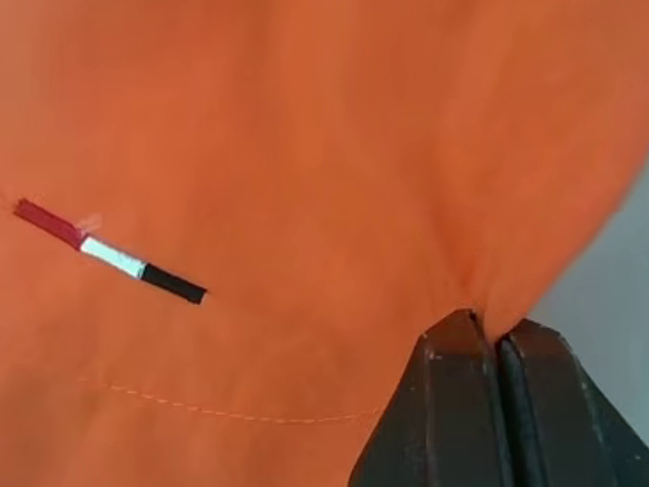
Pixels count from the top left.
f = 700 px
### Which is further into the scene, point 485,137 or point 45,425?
Point 45,425, it's more distant.

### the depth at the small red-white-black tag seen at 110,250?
Somewhere near 12.5 centimeters.

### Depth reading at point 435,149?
That's 10.6 centimeters.

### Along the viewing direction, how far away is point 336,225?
11.2 centimeters.

